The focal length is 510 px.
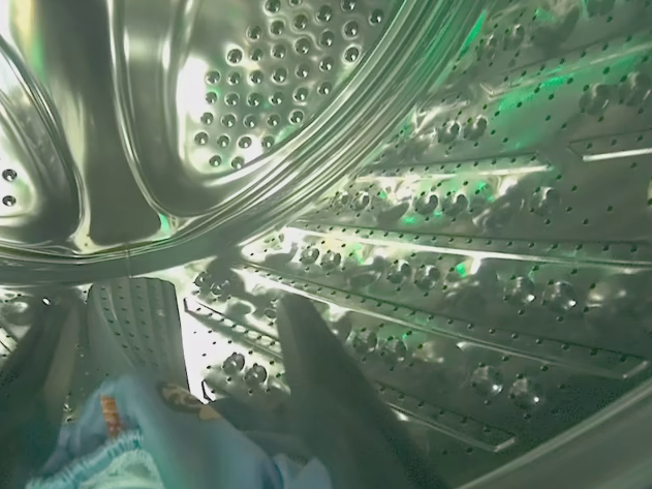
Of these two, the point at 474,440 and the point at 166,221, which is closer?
the point at 474,440

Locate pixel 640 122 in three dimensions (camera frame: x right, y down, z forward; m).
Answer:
(0.126, -0.051, 0.242)

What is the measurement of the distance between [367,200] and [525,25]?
0.127m

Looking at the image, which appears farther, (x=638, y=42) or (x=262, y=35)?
(x=262, y=35)

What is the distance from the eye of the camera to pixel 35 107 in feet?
0.896

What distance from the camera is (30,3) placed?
9.13 inches

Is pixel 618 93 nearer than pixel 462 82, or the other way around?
pixel 618 93

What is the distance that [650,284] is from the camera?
231 millimetres

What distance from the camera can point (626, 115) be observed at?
24.7 centimetres

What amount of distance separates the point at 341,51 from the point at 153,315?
0.209 meters

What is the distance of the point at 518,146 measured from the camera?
285mm

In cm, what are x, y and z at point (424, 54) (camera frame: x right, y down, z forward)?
(6.0, -12.0, 34.0)

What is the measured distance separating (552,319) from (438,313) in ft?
0.172

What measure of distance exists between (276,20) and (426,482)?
0.967ft

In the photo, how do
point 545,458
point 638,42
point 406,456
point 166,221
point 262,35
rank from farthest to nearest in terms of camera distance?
1. point 166,221
2. point 262,35
3. point 638,42
4. point 545,458
5. point 406,456

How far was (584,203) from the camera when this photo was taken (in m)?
0.255

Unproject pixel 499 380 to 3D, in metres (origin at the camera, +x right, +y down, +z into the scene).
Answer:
(0.074, 0.060, 0.255)

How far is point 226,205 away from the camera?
37.7cm

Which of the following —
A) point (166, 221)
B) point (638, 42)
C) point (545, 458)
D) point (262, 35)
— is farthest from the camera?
point (166, 221)

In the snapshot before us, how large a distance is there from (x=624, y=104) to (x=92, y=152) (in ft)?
0.918

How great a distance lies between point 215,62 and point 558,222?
20.5cm

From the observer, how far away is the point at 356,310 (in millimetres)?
311

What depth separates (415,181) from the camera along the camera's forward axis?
328 millimetres
